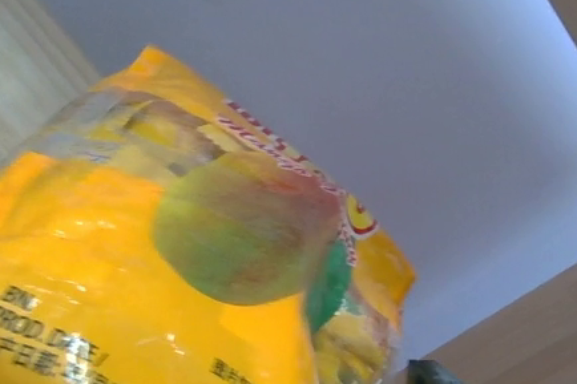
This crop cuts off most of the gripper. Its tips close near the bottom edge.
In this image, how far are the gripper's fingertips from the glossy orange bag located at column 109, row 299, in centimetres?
roughly 7.0 centimetres
